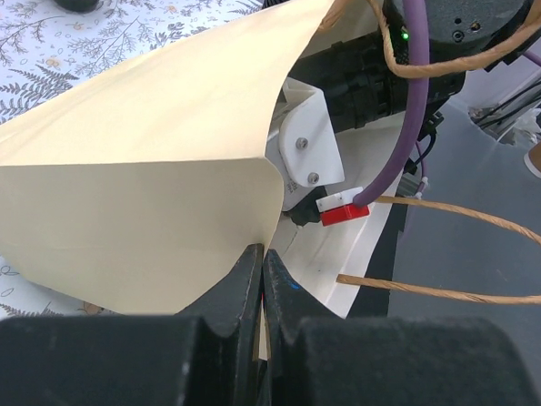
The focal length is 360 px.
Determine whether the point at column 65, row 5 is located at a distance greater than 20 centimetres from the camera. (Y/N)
Y.
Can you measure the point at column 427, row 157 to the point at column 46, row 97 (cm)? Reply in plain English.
The straight-line distance between the point at column 427, row 157 and the point at column 46, row 97 is 55.8 centimetres.
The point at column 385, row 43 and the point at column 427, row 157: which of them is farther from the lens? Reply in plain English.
Of the pair the point at column 385, row 43 and the point at column 427, row 157, the one farther out is the point at column 427, row 157.
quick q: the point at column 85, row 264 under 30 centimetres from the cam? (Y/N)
Y.
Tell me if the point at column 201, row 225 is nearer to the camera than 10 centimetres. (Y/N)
N.
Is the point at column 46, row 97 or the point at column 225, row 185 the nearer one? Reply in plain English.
Of the point at column 46, row 97 and the point at column 225, row 185, the camera is closer to the point at column 225, row 185.
